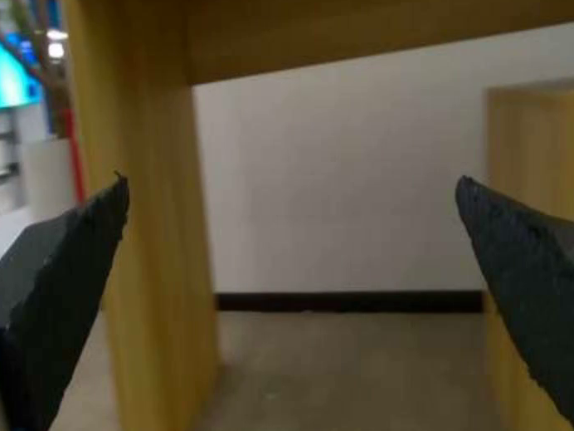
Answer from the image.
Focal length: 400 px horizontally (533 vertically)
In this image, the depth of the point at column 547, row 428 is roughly 0.6 meters.
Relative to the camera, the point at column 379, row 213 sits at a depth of 1.3 meters.
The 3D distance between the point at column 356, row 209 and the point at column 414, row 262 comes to 0.2 meters.
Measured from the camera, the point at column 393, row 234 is 1.3 meters away.
